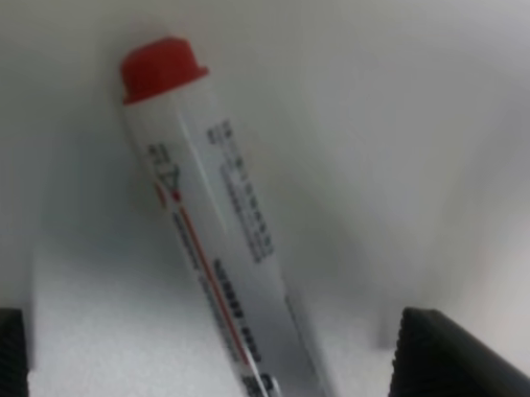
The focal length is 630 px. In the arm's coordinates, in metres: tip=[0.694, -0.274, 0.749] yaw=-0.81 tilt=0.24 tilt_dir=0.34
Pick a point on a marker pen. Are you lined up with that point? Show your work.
Marker pen: at (216, 230)
Going straight down, the gripper lands at: (217, 362)
Error right in the picture ≈ -0.001 m
Error up in the picture ≈ 0.028 m
Picture right, in the arm's axes = (cos(yaw), sin(yaw)) = (cos(-0.81), sin(-0.81)) = (0.689, -0.724)
Picture up, in the arm's axes = (-sin(yaw), cos(yaw)) = (0.724, 0.689)
Move = error right * picture right + error up * picture up = -0.001 * (0.689, -0.724) + 0.028 * (0.724, 0.689) = (0.020, 0.020) m
Target = tip + move = (0.694, -0.274) + (0.020, 0.020) = (0.714, -0.254) m
Length of the move = sqrt(0.020^2 + 0.020^2) = 0.028 m
Lined up (within 0.02 m)? 0.028 >= 0.02, so no
